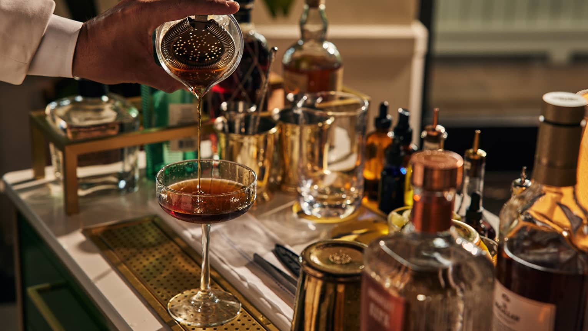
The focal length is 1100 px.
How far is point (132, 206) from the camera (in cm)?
132.1
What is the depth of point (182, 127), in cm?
134.0
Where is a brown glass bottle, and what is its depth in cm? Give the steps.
Location: (376, 152)
Opposite edges: (368, 197), (386, 101)
Apparent size = sqrt((386 - 368)**2 + (197 - 101)**2) = 98 px
Real size ~ 11.6 cm
Distance from the camera = focal length * real size / apparent size = 1100 * 11.6 / 98 = 130.2 cm
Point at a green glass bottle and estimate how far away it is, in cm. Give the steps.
Location: (167, 117)
Opposite edges: (154, 178), (168, 93)
Apparent size = sqrt((168 - 154)**2 + (178 - 93)**2) = 86 px
Real size ~ 10.6 cm
Distance from the camera = focal length * real size / apparent size = 1100 * 10.6 / 86 = 135.6 cm
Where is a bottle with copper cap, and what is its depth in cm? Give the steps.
Location: (476, 188)
Opposite edges: (474, 132), (480, 234)
Apparent size = sqrt((480 - 474)**2 + (234 - 132)**2) = 102 px
Real size ~ 10.8 cm
Distance from the camera = focal length * real size / apparent size = 1100 * 10.8 / 102 = 116.5 cm
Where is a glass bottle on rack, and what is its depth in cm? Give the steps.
Location: (96, 125)
Opposite edges: (79, 79), (115, 191)
Apparent size = sqrt((115 - 79)**2 + (191 - 79)**2) = 118 px
Real size ~ 14.2 cm
Distance from the camera = focal length * real size / apparent size = 1100 * 14.2 / 118 = 132.4 cm
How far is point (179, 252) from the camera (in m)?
1.204
